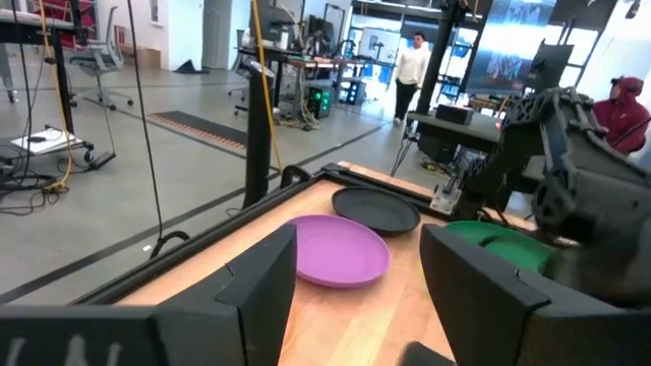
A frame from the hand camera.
Looking from the camera, how much further away is the surface at (145,48) than the surface at (62,237)?
(A) 3.84 m
(B) 7.79 m
A
For the surface at (82,230) and the surface at (110,278), whose distance to the camera is larger?
(A) the surface at (110,278)
(B) the surface at (82,230)
B
Between the surface at (47,93) and the surface at (288,87), what's closest to the camera?
(A) the surface at (288,87)
(B) the surface at (47,93)
B
